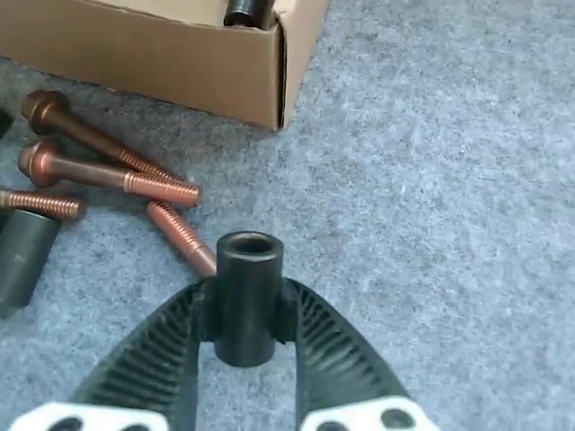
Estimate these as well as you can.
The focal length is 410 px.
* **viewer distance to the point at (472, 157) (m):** 0.18
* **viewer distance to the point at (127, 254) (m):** 0.16
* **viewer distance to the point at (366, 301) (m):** 0.16
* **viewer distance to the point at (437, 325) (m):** 0.16
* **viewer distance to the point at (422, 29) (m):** 0.20
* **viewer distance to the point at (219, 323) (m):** 0.12
